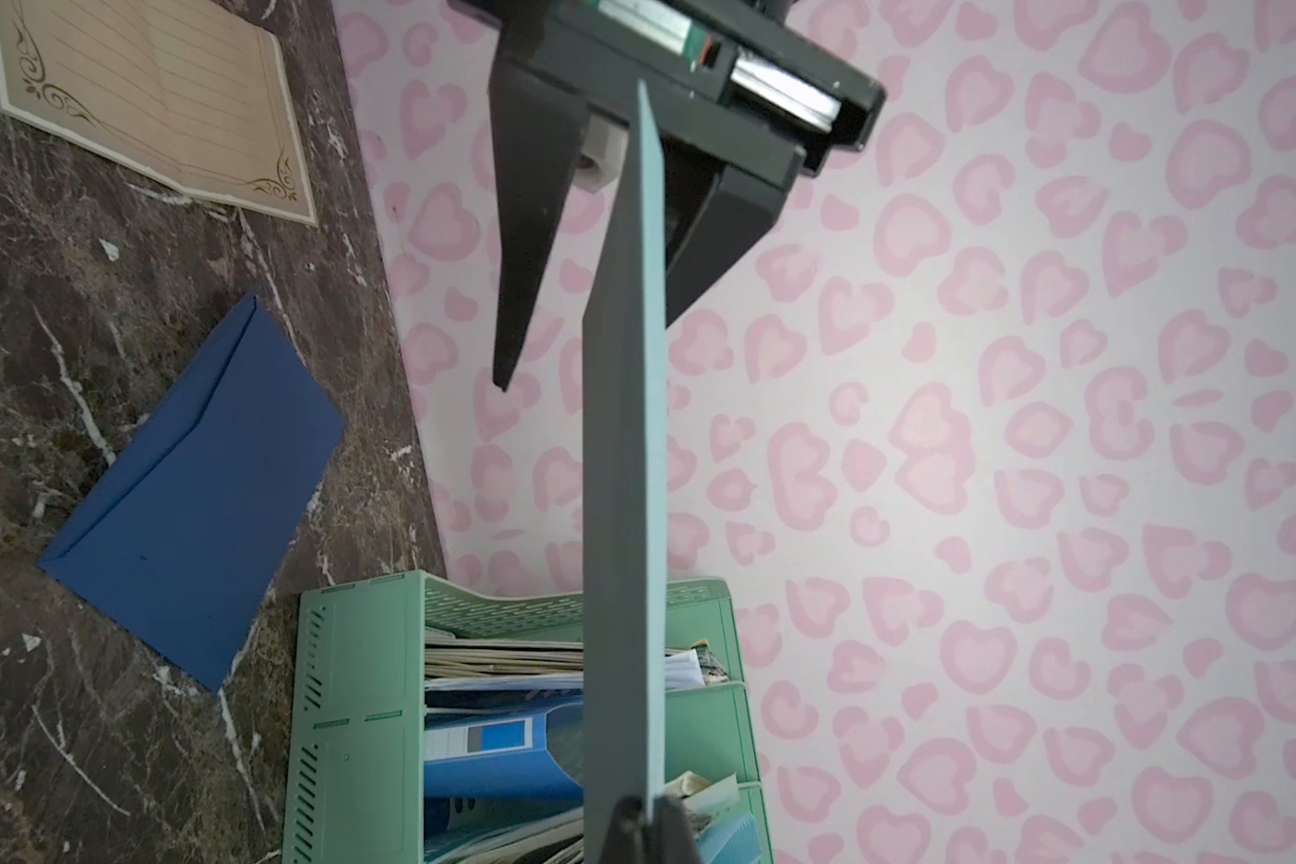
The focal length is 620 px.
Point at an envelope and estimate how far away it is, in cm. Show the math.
Pixel: (167, 549)
Edges: (142, 427), (291, 537)
Span in pixels = sqrt((291 - 142)^2 + (537 - 427)^2) = 185 px
Real span ≈ 10.7 cm
Distance from the camera = focal length * real span / span in pixels = 620 * 10.7 / 185 = 35.9 cm
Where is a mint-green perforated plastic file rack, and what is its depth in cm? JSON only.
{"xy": [352, 837], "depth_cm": 36.2}
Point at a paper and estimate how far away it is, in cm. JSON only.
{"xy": [130, 68], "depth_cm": 35.4}
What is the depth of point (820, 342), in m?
0.611
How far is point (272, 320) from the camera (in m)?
0.440
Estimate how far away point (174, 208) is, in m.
0.372
